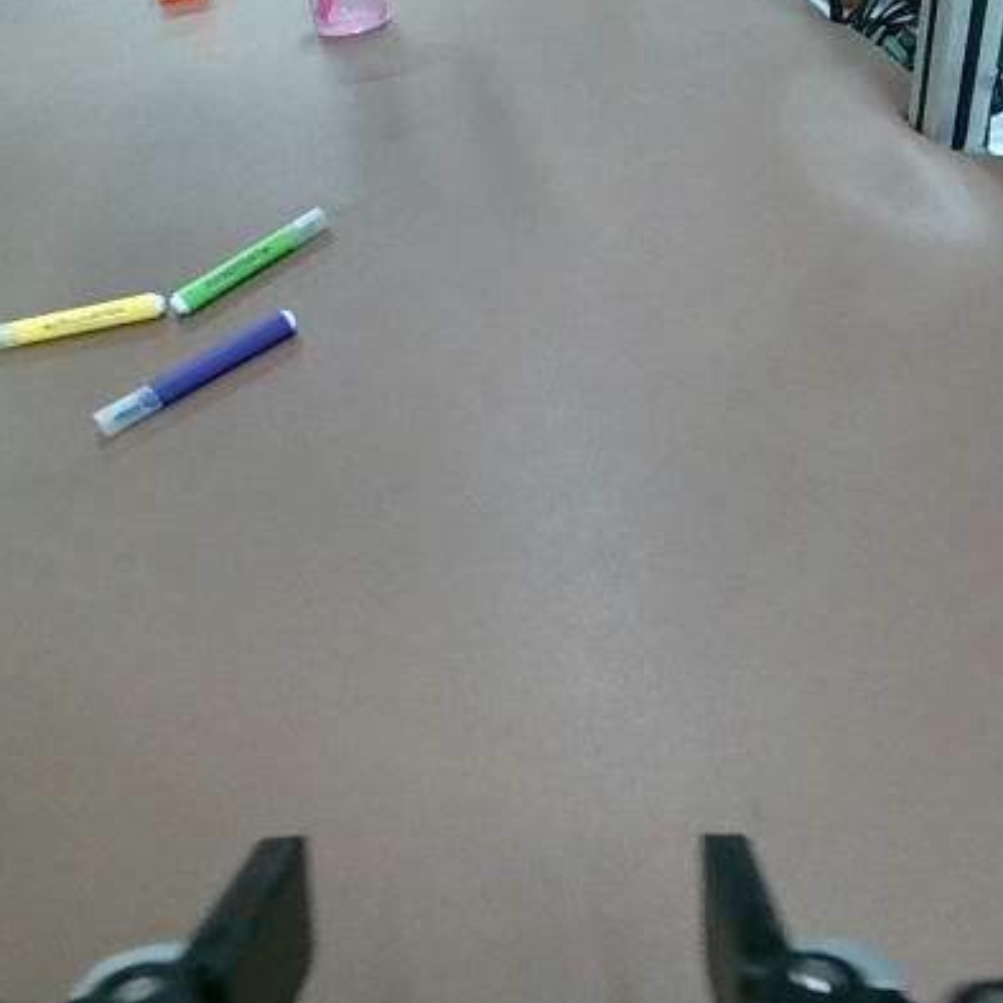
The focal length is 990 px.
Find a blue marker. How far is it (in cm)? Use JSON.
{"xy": [271, 332], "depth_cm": 59.7}
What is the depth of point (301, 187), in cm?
76.2
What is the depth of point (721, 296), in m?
0.583
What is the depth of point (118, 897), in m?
0.352
